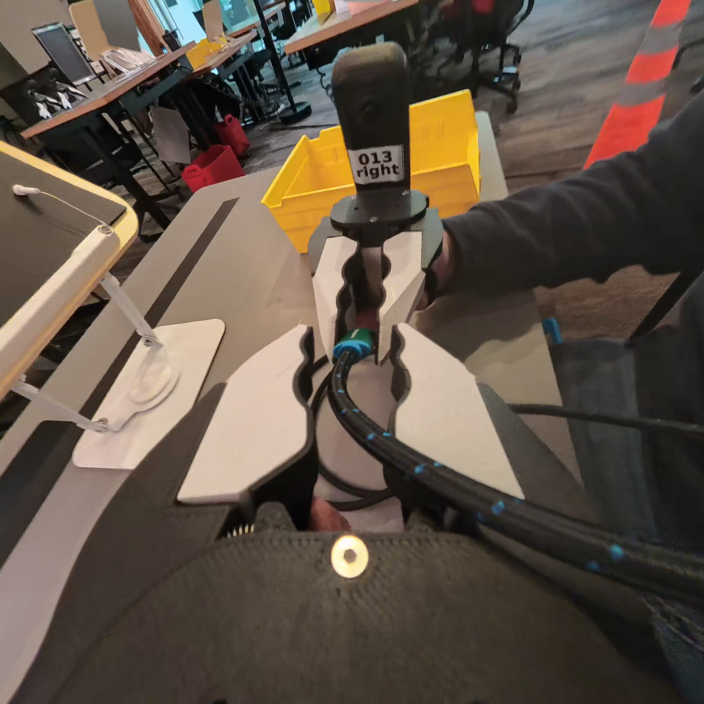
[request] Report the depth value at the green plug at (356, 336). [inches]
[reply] Roughly 6 in.
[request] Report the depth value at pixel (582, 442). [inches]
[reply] Roughly 10 in.
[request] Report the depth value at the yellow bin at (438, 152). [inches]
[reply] Roughly 20 in.
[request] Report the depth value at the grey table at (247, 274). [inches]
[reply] Roughly 20 in.
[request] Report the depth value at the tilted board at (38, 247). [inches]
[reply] Roughly 12 in.
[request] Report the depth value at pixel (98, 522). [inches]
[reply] Roughly 2 in.
